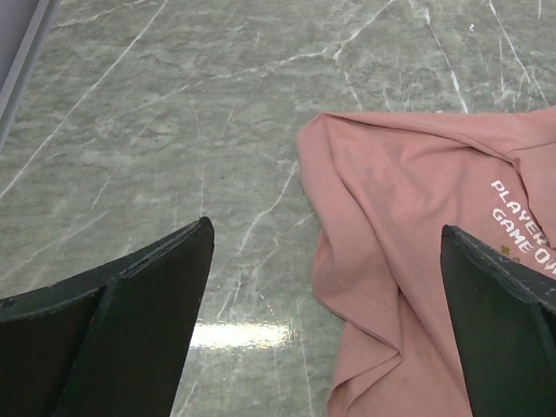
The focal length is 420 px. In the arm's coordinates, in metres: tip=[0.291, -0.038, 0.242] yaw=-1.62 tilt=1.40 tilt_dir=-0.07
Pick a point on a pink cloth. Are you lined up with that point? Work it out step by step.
Pink cloth: pixel (517, 179)
Spot straight below the gripper: (297, 341)
Offset right in the picture ≈ 0.222 m
Offset up in the picture ≈ 0.170 m
Picture right, in the arm's axes = (cos(yaw), sin(yaw)) = (cos(-1.62), sin(-1.62)) = (-0.049, -0.999)
Picture up, in the arm's axes = (-sin(yaw), cos(yaw)) = (0.999, -0.049)
Move = offset right × picture right + offset up × picture up = 0.222 × (-0.049, -0.999) + 0.170 × (0.999, -0.049) = (0.159, -0.230) m
New position = tip + move = (0.291, -0.038) + (0.159, -0.230) = (0.450, -0.268) m
Distance to move = √(0.159² + (-0.230)²) = 0.280 m
Lined up (within 0.02 m)? 0.280 ≥ 0.02, so no
